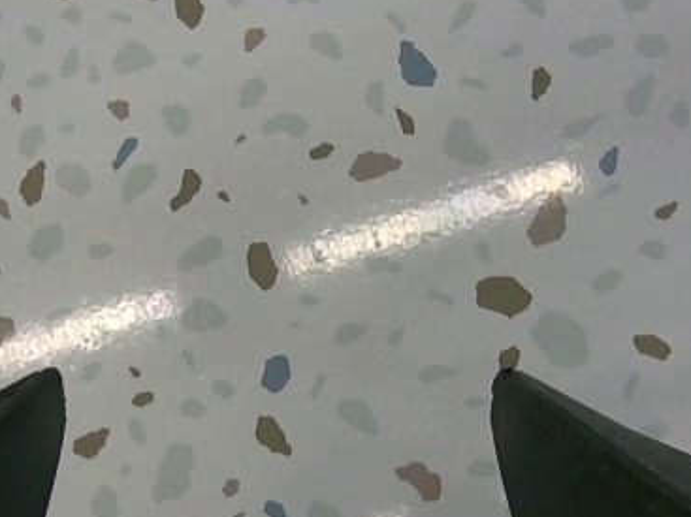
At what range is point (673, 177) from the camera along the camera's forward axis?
0.292 meters

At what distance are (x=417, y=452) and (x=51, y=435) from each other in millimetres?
186

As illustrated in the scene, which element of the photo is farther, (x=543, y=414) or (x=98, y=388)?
(x=98, y=388)

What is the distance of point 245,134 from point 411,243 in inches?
3.32

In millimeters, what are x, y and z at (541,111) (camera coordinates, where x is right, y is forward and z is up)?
(76, 301, 57)

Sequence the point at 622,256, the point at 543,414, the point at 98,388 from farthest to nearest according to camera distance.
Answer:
the point at 98,388
the point at 622,256
the point at 543,414

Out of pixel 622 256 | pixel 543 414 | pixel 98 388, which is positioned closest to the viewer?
pixel 543 414

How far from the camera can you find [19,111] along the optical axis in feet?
1.087

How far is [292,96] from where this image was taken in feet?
1.033

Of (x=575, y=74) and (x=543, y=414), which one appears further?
(x=575, y=74)

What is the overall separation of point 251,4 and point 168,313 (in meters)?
0.137

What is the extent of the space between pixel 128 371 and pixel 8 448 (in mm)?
205

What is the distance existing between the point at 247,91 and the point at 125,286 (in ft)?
0.327

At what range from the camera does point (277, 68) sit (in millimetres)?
317

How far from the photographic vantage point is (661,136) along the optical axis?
294 mm

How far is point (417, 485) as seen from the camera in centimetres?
29.4

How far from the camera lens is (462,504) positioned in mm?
291

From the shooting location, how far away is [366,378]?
0.300 metres

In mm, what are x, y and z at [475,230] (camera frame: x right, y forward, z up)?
(51, 300, 11)

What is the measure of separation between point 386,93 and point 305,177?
0.048 meters

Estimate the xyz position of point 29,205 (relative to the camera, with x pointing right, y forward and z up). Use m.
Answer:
(-0.144, 0.327, 0.024)

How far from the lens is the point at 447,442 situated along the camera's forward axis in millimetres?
294
